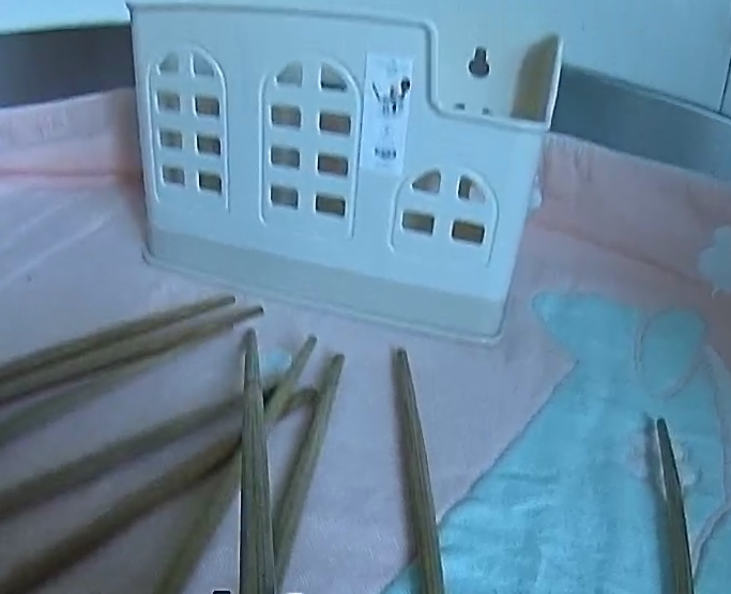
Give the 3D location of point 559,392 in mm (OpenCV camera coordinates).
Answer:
(87, 39, 283)

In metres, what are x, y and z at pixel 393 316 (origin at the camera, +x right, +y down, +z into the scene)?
(0.013, 0.009, 0.311)

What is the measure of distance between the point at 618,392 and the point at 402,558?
0.489 ft

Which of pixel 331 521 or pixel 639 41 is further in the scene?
pixel 639 41

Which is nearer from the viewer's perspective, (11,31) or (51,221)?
(51,221)

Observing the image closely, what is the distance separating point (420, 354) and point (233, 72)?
15.0 centimetres

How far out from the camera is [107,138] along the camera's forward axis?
429mm

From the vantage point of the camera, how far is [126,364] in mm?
264

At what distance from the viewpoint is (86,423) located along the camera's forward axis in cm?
23.0

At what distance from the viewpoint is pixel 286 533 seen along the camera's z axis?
0.640 feet

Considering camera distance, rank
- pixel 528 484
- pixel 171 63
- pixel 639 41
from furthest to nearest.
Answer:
pixel 639 41
pixel 171 63
pixel 528 484

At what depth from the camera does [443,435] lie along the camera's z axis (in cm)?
24.9

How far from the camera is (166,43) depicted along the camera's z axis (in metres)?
0.280

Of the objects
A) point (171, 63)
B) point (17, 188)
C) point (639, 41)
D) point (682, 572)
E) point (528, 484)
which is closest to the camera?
point (682, 572)

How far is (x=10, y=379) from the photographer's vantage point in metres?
0.247

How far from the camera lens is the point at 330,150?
0.923 ft

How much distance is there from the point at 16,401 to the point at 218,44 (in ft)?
0.576

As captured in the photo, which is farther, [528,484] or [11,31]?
[11,31]

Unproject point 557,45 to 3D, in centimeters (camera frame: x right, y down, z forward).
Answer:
(8.8, -11.5, 27.3)

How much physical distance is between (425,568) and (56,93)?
0.442 meters

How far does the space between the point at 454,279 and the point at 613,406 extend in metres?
0.092

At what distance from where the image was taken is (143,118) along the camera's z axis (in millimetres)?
307

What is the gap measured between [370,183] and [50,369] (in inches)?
6.24
